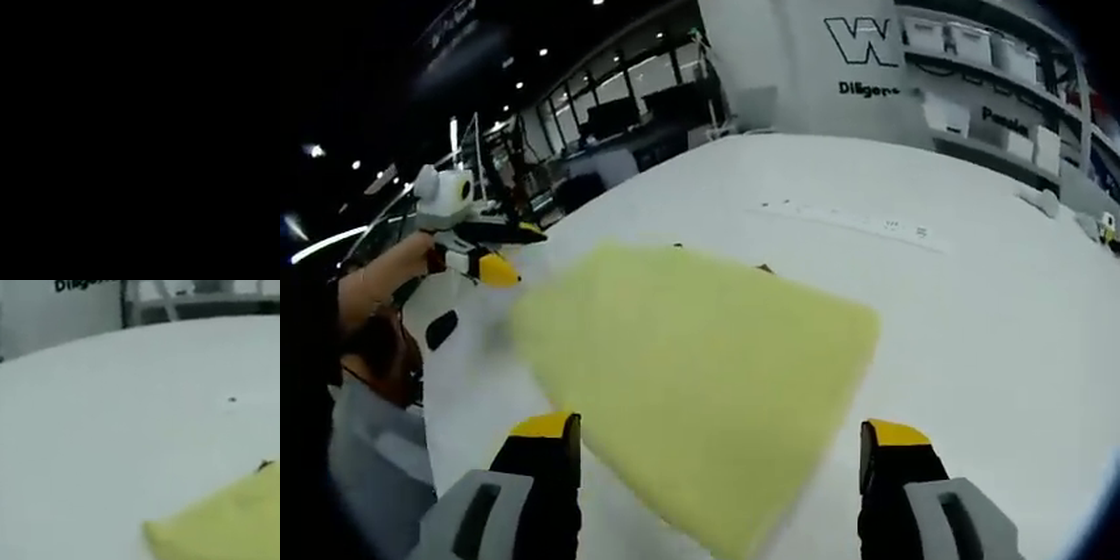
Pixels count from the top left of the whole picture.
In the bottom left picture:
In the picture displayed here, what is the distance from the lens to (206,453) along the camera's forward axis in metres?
0.298

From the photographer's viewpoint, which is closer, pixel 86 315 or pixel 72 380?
pixel 72 380

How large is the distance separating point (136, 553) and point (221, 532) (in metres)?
0.070

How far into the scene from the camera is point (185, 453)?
30.4 centimetres

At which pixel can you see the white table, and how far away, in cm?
(86, 429), 38.4 cm

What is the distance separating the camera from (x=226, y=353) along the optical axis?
0.580 metres

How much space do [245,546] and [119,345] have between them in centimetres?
63.1

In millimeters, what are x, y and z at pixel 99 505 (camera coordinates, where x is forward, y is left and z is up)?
(260, 41, -76)

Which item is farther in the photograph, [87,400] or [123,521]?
[87,400]

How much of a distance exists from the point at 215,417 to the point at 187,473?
11.3 centimetres

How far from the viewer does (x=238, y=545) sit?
0.189 metres

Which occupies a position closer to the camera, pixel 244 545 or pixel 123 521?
pixel 244 545

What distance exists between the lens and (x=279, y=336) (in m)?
0.698

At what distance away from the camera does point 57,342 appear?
238.8cm

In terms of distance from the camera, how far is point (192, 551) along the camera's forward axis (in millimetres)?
194

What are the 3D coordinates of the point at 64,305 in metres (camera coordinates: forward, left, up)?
(2.272, 0.716, 0.951)

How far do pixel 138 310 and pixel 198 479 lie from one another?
1850mm

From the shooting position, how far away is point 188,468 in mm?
282
